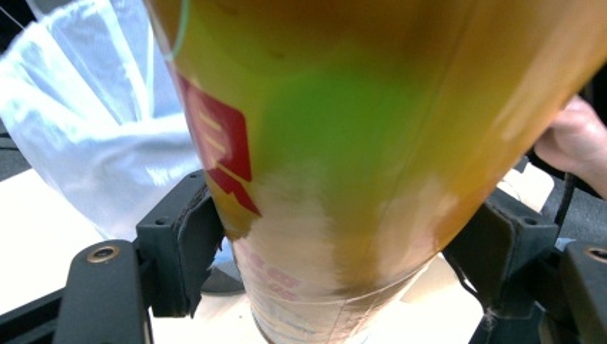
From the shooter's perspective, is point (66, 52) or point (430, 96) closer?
point (430, 96)

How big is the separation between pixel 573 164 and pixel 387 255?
422 mm

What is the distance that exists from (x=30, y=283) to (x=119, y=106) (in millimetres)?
255

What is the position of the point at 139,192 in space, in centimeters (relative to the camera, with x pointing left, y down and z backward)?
(9.8, 1.2, -18.4)

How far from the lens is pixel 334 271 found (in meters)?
0.07

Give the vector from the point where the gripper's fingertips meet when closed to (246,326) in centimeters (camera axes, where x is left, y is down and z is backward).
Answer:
(7.4, 16.7, -23.8)

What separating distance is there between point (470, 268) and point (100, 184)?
0.626ft

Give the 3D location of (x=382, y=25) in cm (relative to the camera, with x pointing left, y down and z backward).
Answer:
(-0.8, -1.5, -3.2)

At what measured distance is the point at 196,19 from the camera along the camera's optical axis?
0.04 meters

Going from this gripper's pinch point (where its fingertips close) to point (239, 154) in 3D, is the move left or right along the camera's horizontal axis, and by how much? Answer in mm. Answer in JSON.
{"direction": "left", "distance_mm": 20}

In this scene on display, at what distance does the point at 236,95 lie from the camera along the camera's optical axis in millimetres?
41

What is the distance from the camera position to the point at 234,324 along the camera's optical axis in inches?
13.84

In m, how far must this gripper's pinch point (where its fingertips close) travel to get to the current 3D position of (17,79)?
0.20

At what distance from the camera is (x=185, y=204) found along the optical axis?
3.05 inches

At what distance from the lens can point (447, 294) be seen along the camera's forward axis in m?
0.39

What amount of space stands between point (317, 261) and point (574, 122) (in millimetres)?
401

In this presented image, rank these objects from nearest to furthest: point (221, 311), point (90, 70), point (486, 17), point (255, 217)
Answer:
point (486, 17)
point (255, 217)
point (90, 70)
point (221, 311)

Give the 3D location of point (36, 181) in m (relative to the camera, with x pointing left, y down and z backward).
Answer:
(0.405, 0.014, -0.467)

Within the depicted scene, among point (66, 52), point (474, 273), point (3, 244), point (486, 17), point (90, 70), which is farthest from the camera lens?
point (3, 244)

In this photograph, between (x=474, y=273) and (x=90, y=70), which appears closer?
(x=474, y=273)

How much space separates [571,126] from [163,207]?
1.375 feet

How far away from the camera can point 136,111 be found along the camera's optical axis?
1.046 feet

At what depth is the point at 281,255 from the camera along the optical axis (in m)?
0.07

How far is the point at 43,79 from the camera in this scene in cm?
21.2

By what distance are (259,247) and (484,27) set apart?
5.6cm

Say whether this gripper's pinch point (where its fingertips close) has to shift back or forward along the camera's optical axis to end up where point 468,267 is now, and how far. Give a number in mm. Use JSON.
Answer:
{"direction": "back", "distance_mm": 28}

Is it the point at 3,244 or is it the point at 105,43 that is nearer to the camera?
the point at 105,43
